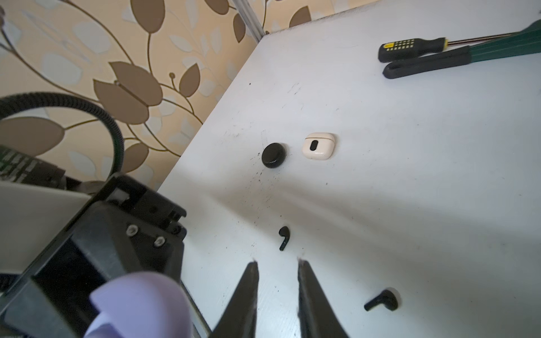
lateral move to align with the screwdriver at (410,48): 218 millimeters to the right.
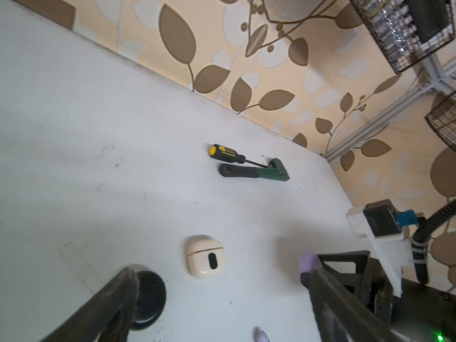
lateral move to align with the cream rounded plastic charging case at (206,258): 21 millimeters to the left.
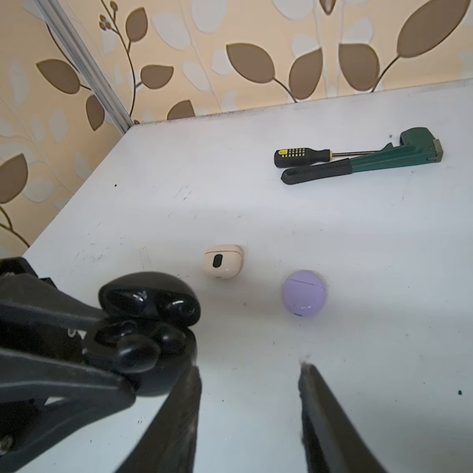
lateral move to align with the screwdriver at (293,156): 77 millimeters to the right.
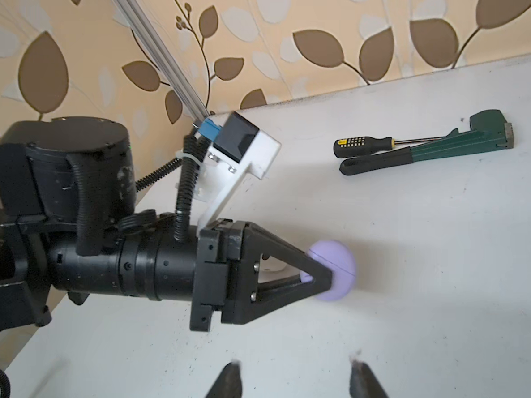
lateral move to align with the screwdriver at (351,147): 94 millimeters to the right.
